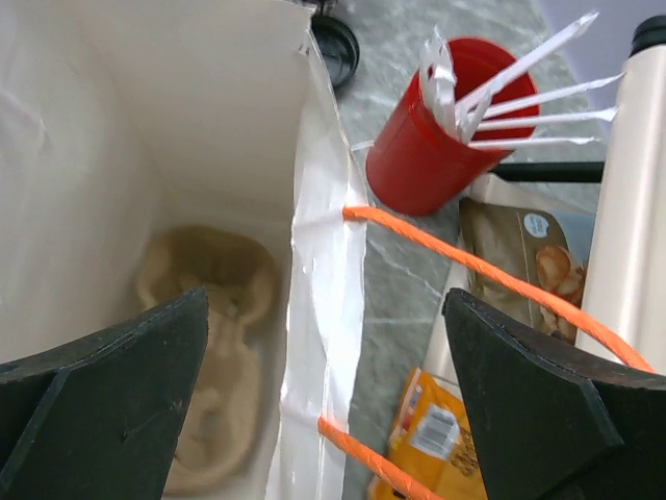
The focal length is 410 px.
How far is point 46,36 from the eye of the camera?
0.593 feet

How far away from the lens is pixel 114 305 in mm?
283

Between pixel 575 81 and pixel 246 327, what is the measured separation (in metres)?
0.540

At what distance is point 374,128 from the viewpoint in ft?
1.547

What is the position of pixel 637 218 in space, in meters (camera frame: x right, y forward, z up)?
(0.166, 0.227, 0.017)

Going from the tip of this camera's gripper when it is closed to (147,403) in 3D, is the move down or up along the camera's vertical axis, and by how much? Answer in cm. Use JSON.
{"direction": "down", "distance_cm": 2.1}

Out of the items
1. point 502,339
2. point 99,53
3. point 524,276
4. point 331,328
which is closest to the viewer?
point 502,339

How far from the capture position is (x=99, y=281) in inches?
10.18

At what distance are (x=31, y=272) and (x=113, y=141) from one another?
0.089m

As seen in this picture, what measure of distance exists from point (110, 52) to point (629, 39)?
569 millimetres

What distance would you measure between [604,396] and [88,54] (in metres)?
0.251

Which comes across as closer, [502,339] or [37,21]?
[502,339]

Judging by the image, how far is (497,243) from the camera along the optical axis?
400 mm

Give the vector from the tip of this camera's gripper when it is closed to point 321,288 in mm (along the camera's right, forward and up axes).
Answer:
(-2, 7, 3)

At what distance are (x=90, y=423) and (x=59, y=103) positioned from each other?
17.9 centimetres

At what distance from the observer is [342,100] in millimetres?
473

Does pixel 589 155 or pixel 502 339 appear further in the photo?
pixel 589 155

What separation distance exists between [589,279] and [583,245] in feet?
0.681

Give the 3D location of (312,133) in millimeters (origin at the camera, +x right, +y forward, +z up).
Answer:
(-13, 185, 51)

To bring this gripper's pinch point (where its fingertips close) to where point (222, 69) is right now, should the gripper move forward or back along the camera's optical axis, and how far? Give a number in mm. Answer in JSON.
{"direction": "forward", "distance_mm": 56}

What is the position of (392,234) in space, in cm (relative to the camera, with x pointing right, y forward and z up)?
(5.6, 44.4, 1.4)

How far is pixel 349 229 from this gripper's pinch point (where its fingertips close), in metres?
0.029

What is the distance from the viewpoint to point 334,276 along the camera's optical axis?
0.156 m

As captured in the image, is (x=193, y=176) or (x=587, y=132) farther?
(x=587, y=132)

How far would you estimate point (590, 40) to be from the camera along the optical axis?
0.534 m

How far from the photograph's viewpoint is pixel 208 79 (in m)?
0.213

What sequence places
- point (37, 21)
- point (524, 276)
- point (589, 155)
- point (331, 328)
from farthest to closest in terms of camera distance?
point (589, 155) → point (524, 276) → point (37, 21) → point (331, 328)
